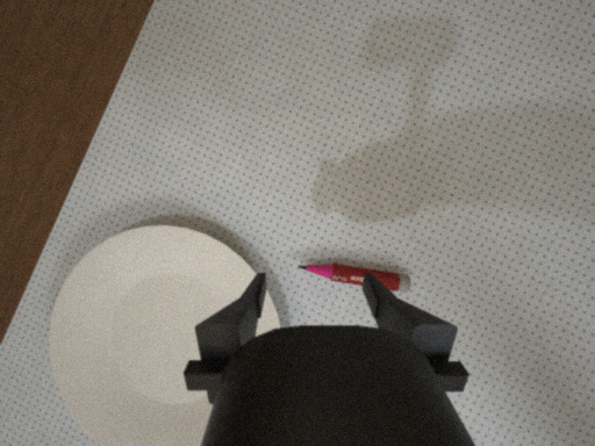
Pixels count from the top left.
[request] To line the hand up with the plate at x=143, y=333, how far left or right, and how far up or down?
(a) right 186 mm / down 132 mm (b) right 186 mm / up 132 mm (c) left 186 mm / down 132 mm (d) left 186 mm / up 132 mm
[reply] c
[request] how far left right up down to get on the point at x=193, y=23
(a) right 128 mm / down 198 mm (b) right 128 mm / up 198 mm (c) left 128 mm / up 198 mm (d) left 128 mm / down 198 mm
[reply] c
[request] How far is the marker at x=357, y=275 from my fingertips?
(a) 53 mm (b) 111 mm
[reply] b
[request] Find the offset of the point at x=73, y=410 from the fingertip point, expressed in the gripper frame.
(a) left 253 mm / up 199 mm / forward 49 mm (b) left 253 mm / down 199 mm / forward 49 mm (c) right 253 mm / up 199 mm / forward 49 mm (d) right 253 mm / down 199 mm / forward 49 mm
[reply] b
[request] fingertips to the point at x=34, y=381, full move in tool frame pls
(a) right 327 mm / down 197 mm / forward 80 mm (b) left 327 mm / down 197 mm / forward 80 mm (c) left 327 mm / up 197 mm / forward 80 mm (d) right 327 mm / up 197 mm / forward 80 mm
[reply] b
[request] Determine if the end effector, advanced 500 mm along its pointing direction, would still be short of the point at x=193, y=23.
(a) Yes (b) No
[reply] b
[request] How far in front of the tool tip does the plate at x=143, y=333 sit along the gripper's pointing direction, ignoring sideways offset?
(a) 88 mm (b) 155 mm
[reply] a
